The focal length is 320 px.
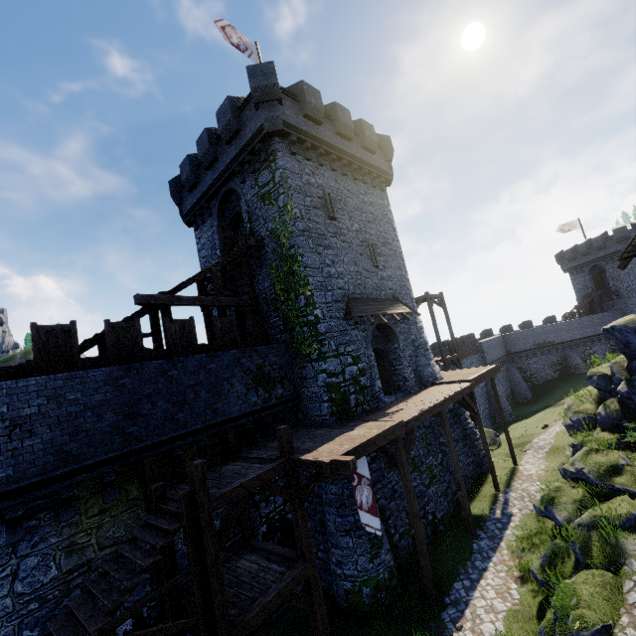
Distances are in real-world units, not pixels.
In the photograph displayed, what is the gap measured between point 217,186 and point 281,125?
224 inches

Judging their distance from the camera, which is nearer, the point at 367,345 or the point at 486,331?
the point at 367,345

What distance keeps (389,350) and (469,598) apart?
11243mm

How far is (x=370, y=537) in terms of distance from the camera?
11.6 m

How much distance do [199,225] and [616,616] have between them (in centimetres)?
2426

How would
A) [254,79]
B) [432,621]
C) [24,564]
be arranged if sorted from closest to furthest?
[24,564] < [432,621] < [254,79]

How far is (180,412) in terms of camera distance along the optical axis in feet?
35.9

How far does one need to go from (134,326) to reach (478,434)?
19.7 metres

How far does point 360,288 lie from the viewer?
17172mm

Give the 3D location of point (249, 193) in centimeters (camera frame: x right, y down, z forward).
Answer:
(-366, -670, 1708)

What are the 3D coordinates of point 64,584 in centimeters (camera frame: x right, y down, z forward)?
(-654, 687, 819)

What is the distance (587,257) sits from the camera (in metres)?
45.4

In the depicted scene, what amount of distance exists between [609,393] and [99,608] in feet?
68.6

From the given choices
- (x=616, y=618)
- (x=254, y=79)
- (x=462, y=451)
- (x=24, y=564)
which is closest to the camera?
(x=616, y=618)

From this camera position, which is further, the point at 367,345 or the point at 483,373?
the point at 483,373

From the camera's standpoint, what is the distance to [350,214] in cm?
1825

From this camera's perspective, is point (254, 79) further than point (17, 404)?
Yes

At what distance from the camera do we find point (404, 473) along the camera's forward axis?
11375 millimetres

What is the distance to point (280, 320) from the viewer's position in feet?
52.1

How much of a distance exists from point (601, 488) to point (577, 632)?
6145mm

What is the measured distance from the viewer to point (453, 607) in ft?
34.3

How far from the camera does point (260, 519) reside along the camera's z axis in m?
12.8

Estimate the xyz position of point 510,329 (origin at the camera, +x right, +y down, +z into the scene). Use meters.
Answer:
(28.14, 1.67, 46.53)
